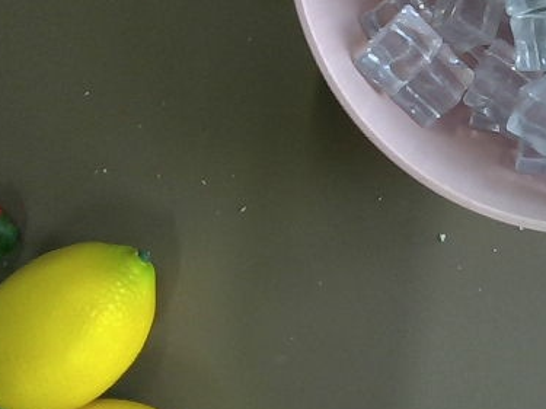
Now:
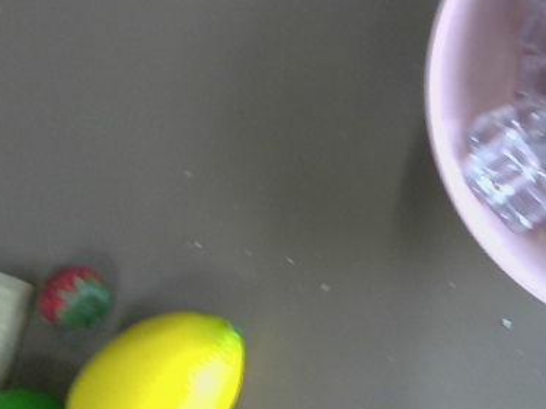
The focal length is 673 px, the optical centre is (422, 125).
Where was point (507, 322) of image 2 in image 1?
[443, 236]
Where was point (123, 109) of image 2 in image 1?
[12, 32]
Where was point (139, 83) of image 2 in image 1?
[26, 2]
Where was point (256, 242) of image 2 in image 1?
[167, 166]
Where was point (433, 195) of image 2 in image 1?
hidden
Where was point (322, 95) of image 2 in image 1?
out of view
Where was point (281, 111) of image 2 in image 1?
[180, 20]
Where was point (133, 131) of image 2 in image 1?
[25, 55]
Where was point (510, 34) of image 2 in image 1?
out of view
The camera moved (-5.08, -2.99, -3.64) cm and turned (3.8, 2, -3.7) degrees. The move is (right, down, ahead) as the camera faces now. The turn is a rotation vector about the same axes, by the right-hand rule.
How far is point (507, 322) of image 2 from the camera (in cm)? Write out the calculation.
Match in image 1: (443, 236)
Lens distortion: small
Without the rotation = (443, 236) rotated by (-3.8, -2, 3.7) degrees = (411, 283)
Shift in x = 411 - 507 = -96 px
Pixels from centre = 411 - 422 = -11 px
Depth = (focal length × move right - pixels from centre × move ahead) / shift = (673 × (-5.08) - (-11) × (-3.64)) / (-96) = (-3418.84 - 40.04) / (-96) = -3458.88 / (-96) = 36.0 cm
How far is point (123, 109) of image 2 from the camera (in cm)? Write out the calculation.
Match in image 1: (12, 32)
Lens distortion: small
Without the rotation = (12, 32) rotated by (-3.8, -2, 3.7) degrees = (-12, 48)
Shift in x = -12 - 123 = -135 px
Pixels from centre = -12 - 422 = -434 px
Depth = (focal length × move right - pixels from centre × move ahead) / shift = (673 × (-5.08) - (-434) × (-3.64)) / (-135) = (-3418.84 - 1579.76) / (-135) = -4998.6 / (-135) = 37.0 cm
